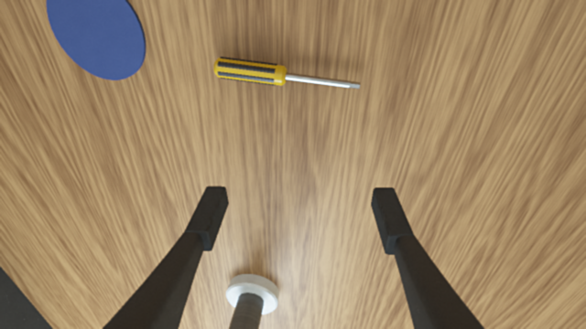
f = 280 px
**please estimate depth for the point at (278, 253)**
About 0.435 m.

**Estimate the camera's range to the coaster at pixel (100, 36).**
About 0.283 m.

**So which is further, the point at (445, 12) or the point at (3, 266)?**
The point at (3, 266).

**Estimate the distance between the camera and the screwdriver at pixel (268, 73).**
About 0.267 m.

